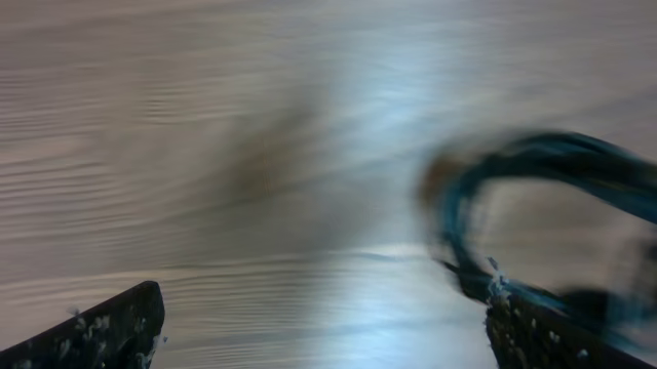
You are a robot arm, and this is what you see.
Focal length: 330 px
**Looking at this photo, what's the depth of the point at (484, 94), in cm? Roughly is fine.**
roughly 27 cm

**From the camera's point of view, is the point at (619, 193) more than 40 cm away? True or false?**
false

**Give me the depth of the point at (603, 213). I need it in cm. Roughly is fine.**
roughly 28 cm

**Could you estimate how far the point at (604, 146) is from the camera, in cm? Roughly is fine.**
roughly 27 cm

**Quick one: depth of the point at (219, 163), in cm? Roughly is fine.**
roughly 28 cm

